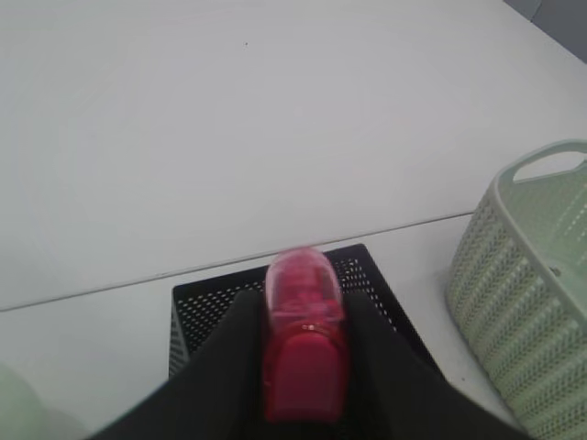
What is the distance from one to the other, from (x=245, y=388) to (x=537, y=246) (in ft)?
1.031

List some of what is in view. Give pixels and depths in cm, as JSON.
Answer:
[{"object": "red pencil sharpener", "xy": [304, 344], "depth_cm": 9.2}]

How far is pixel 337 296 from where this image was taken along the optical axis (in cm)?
10.8

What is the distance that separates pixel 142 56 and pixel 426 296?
12.75 inches

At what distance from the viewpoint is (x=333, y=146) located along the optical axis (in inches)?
15.26

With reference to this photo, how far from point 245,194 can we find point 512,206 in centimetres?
17.8

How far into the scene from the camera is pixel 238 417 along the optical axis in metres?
0.083

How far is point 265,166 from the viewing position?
1.154 ft

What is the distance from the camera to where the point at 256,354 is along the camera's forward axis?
0.329 feet

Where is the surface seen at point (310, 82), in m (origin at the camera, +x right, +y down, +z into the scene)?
(0.016, -0.121, 0.450)

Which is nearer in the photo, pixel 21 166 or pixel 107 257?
pixel 107 257

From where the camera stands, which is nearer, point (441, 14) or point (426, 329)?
point (426, 329)

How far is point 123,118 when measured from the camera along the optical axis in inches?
13.95

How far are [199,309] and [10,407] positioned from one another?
4.00 inches

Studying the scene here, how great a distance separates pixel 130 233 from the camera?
28.2 centimetres

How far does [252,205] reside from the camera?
320 millimetres

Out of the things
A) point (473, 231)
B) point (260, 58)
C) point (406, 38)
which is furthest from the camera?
point (406, 38)

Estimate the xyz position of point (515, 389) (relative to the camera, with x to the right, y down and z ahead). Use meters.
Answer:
(0.116, 0.097, 0.238)
